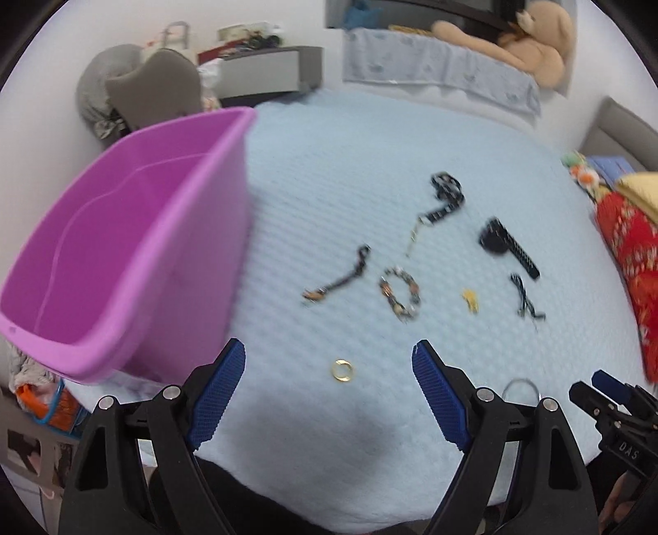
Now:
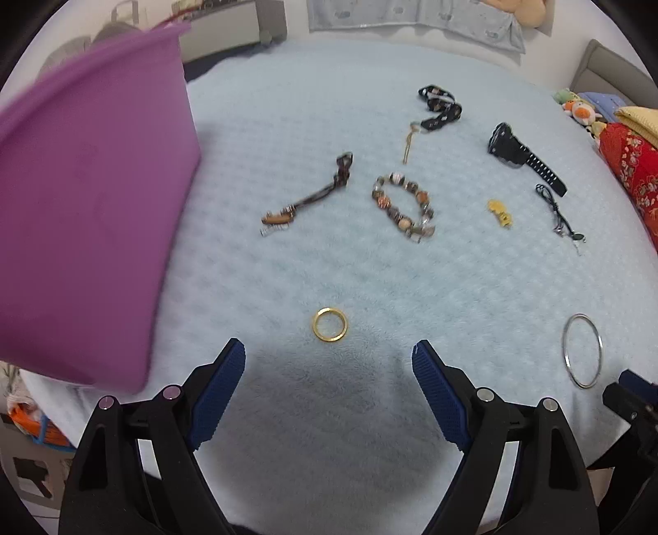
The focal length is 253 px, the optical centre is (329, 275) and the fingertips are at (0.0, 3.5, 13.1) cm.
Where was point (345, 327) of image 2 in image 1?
[351, 373]
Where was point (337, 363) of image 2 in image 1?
[344, 394]
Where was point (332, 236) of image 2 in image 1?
[349, 312]
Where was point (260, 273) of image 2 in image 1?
[301, 332]
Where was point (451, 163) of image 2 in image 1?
[442, 257]
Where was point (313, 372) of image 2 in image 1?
[330, 397]
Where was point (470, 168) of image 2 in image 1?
[457, 260]
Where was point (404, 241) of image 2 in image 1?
[396, 320]
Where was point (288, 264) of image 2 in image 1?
[319, 329]
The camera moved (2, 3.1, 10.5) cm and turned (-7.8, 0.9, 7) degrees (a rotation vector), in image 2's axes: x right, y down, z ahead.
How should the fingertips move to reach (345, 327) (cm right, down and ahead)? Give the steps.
Match in image 1: (351, 373)
Lens distortion: too large to triangulate
Depth by eye ≈ 15.6 cm
Right of the camera = (x − centre x) × depth / focal length = (345 − 329) × 15.6 / 253 = 1.0 cm
Down from the camera = (y − centre y) × depth / focal length = (327 − 275) × 15.6 / 253 = 3.2 cm
From the fingertips = (right, down, depth) − fingertips = (1.0, 3.2, 15.6) − (0.0, 3.5, 13.1) = (1.0, -0.3, 2.5) cm
Between the fingers? no
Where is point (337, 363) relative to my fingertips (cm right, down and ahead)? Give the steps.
Match in image 1: (344, 394)
Lens distortion: too large to triangulate
Depth by eye ≈ 14.6 cm
Right of the camera ≈ 0.5 cm
Down from the camera ≈ 5.3 cm
From the fingertips = (right, down, depth) − fingertips = (0.5, 5.3, 14.6) − (0.0, 3.5, 13.1) = (0.5, 1.8, 1.5) cm
Between the fingers? no
